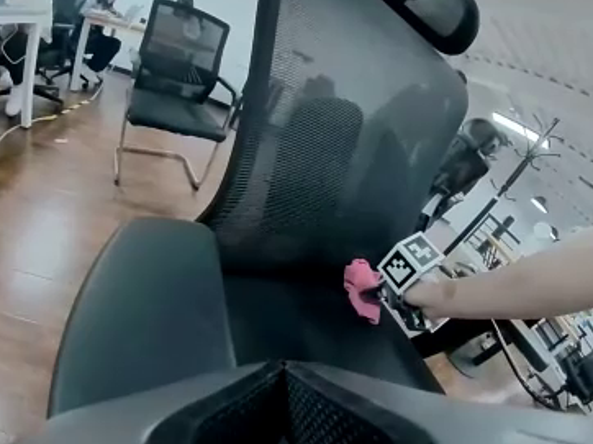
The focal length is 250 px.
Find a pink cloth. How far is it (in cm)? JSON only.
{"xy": [361, 277], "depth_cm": 51.2}
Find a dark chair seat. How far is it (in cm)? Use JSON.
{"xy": [156, 110], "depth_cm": 102.1}
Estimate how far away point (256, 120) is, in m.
0.296
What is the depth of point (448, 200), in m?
1.455
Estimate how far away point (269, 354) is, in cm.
35.3
